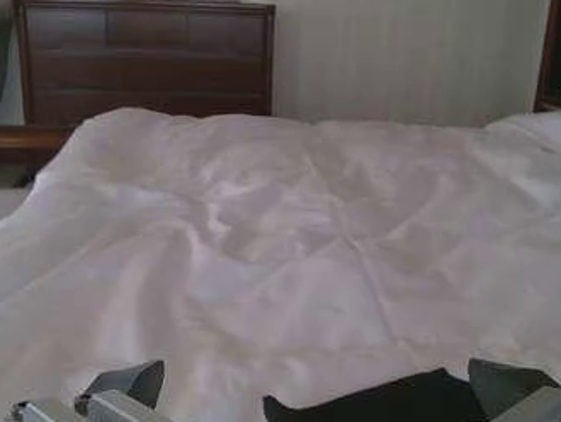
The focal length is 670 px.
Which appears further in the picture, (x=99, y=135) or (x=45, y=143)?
(x=45, y=143)

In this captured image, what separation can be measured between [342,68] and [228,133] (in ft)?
7.591

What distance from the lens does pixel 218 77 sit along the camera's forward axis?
311.5 cm

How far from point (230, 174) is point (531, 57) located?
3058mm

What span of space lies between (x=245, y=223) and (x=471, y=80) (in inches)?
122.34

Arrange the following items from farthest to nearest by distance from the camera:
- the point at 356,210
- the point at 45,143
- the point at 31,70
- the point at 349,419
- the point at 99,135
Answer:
the point at 31,70 → the point at 45,143 → the point at 99,135 → the point at 356,210 → the point at 349,419

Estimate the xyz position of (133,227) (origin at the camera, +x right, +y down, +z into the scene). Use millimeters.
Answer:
(-196, 22, 895)

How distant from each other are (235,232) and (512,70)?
10.678 ft

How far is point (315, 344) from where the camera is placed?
630mm

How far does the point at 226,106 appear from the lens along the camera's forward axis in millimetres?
3162

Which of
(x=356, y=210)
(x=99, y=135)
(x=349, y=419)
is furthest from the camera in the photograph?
(x=99, y=135)

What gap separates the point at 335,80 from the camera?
3.661 metres

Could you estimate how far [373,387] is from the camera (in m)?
0.537

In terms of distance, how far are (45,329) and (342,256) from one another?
354mm

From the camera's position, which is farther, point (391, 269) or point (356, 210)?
point (356, 210)

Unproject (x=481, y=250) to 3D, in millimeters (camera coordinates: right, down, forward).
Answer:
(260, 52, 864)

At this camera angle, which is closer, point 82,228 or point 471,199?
point 82,228

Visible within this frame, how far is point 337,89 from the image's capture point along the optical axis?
12.056 feet

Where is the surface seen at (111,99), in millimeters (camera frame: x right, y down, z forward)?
(-780, -513, 3100)

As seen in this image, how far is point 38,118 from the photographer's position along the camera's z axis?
121.58 inches

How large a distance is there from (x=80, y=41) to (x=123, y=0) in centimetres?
26.3

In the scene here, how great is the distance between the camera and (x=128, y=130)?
147.6 cm

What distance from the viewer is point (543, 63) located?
365.8cm
